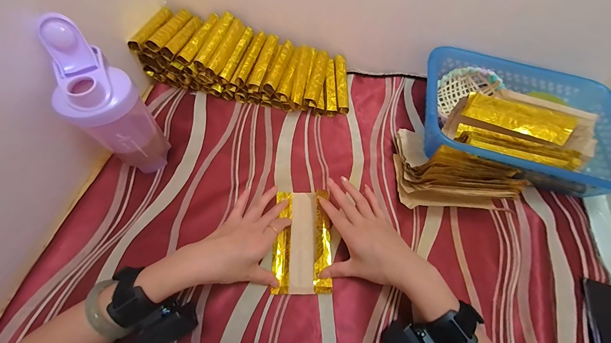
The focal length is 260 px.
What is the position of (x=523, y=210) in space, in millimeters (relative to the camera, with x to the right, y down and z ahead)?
(353, 63, 416)

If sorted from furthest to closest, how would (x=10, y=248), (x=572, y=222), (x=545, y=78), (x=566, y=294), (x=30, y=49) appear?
(x=545, y=78) → (x=572, y=222) → (x=566, y=294) → (x=10, y=248) → (x=30, y=49)

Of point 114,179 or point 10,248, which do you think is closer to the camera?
point 10,248

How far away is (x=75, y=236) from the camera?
36.2cm

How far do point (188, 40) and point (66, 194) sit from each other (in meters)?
0.328

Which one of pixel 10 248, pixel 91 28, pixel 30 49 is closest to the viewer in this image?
pixel 30 49

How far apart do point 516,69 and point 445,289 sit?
1.430 feet

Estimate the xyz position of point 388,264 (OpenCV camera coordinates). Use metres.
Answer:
(0.101, 0.114, 0.313)

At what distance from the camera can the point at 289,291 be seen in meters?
0.348

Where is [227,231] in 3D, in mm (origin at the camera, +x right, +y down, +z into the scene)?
(-100, 76, 328)

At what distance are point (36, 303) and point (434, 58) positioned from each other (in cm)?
69.0

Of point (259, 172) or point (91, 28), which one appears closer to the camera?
point (259, 172)

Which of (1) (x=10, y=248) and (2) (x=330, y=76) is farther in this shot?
(2) (x=330, y=76)

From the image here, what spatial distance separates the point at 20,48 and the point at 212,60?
23.9 centimetres

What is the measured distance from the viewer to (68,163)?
374 millimetres

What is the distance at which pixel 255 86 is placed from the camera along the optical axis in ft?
1.546

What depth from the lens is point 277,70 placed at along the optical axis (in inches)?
18.98

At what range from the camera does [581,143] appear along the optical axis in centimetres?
39.5

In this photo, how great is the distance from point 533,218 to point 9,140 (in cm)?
72.6

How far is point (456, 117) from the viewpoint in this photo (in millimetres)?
442

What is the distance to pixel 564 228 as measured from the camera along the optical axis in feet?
1.336

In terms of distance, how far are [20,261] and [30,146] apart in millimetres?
154

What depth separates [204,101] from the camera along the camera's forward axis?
512 mm
